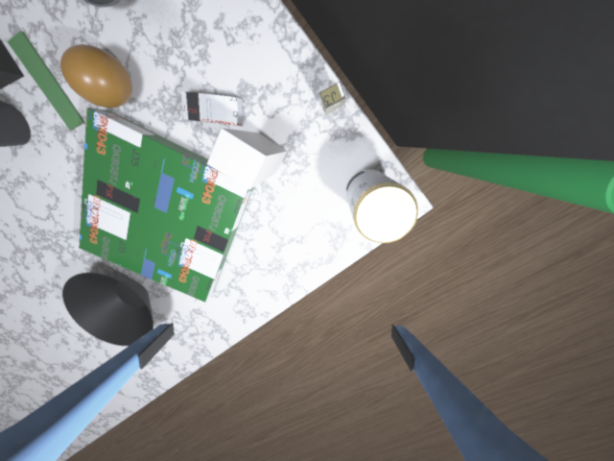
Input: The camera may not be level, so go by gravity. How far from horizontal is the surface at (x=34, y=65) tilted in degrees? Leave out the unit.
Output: 0
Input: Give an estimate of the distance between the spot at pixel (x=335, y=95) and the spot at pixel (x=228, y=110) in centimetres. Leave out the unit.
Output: 14.8
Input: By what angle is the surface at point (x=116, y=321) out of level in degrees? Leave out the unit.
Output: 47
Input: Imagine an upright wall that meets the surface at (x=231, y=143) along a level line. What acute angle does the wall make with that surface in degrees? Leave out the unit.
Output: 90
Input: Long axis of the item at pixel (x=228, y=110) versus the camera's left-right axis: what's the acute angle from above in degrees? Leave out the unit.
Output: 6
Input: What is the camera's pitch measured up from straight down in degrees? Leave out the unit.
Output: 23
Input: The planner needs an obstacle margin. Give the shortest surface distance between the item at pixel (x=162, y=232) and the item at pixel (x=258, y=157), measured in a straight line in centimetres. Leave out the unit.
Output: 2.9
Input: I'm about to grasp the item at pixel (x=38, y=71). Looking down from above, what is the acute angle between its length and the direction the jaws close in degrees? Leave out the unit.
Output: 67
